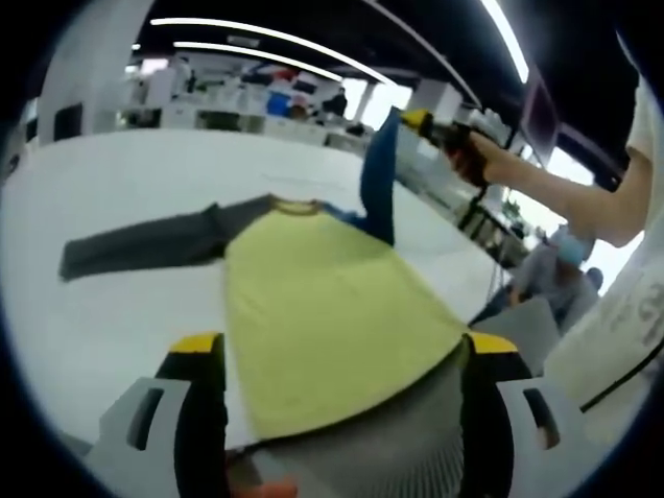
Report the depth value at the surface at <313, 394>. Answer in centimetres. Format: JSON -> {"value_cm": 19.3}
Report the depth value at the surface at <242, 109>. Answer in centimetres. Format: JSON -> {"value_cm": 195.1}
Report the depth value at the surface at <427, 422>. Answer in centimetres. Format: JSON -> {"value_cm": 18.8}
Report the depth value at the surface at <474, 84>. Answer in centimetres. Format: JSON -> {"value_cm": 272.2}
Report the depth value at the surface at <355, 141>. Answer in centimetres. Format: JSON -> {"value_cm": 264.2}
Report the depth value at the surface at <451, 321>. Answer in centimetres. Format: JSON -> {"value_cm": 35.1}
